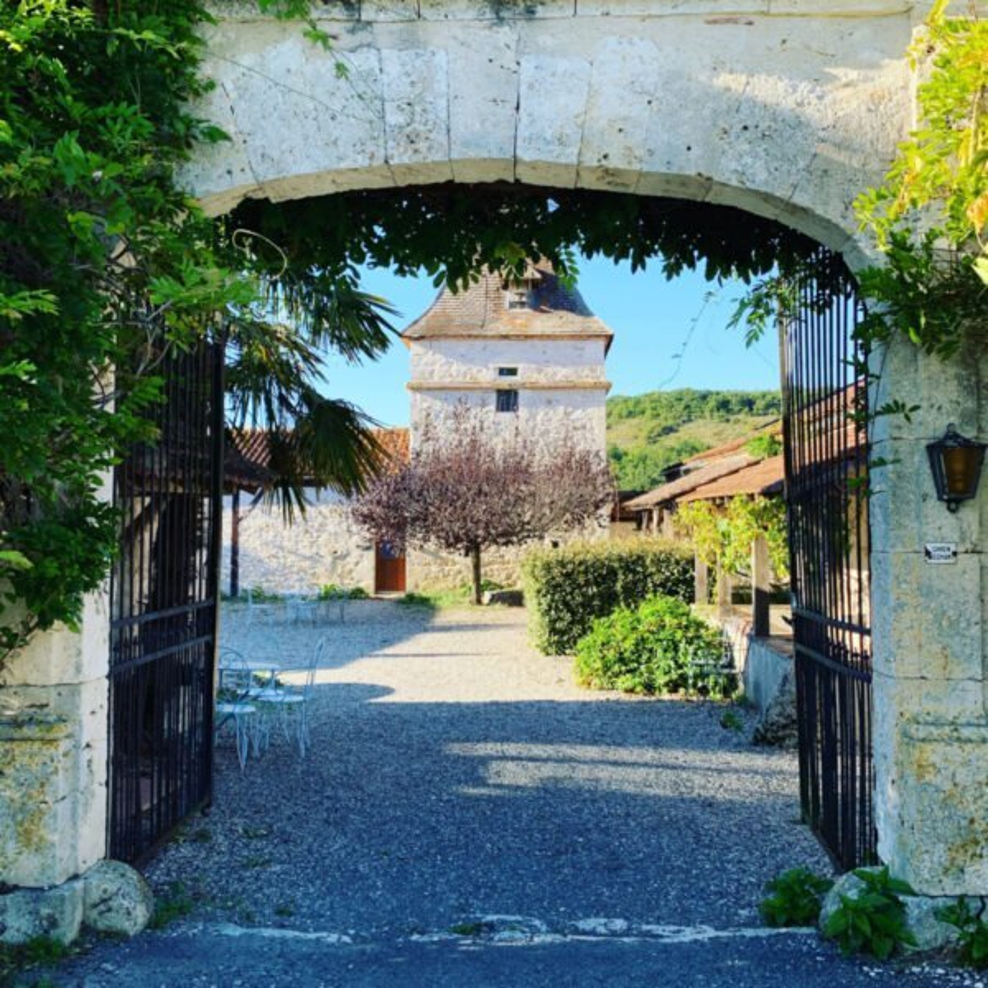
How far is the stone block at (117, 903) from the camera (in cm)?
341.2
